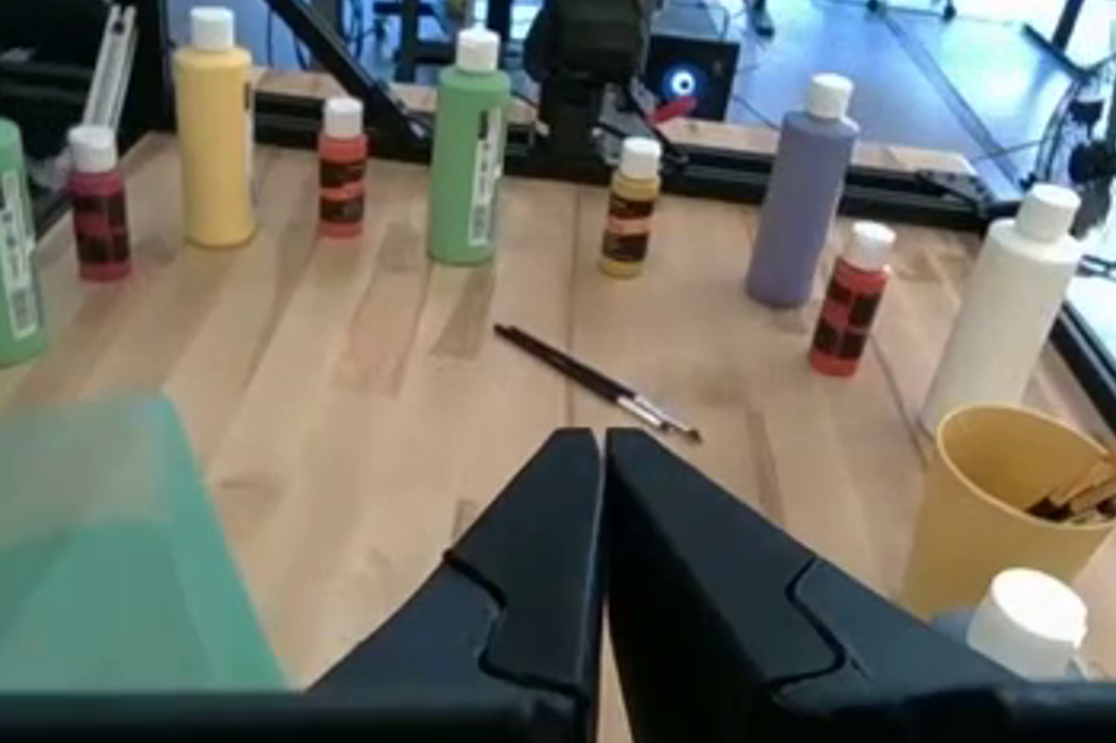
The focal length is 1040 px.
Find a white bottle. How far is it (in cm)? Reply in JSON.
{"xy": [1028, 259], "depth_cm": 55.5}
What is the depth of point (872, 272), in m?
0.641
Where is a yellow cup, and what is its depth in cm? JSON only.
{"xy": [1015, 454], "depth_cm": 47.7}
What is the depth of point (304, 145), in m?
0.901
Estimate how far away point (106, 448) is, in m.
0.485
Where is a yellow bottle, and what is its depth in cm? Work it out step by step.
Location: (215, 68)
Edge pixels: (210, 7), (215, 246)
Span in pixels = sqrt((215 - 210)**2 + (246 - 7)**2) = 239 px
Real span ~ 16.3 cm
Distance from the camera = focal length * real span / span in pixels = 1040 * 16.3 / 239 = 70.9 cm
